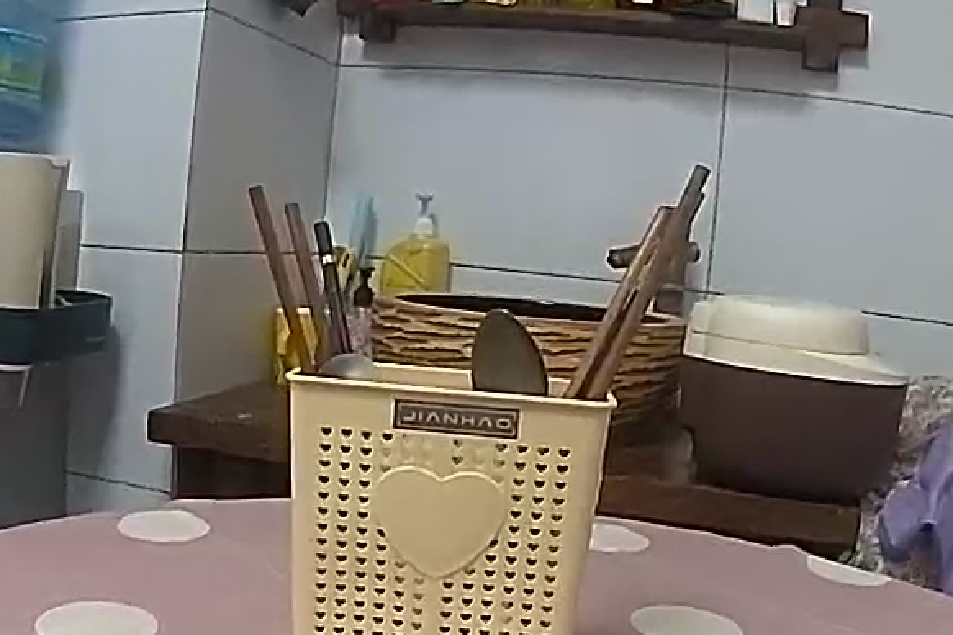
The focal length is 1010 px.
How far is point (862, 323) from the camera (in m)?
0.942
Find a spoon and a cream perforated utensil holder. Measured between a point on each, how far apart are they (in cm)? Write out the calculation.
Spoon: at (506, 360), depth: about 47.2 cm
Cream perforated utensil holder: at (444, 508), depth: about 42.9 cm
Difference across the image: about 7.1 cm
Depth difference = 47.2 - 42.9 = 4.3 cm
Distance = sqrt(difference across the image^2 + depth difference^2) = sqrt(7.1^2 + 4.3^2) = 8.3 cm
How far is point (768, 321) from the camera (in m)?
0.920
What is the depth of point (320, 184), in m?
1.488
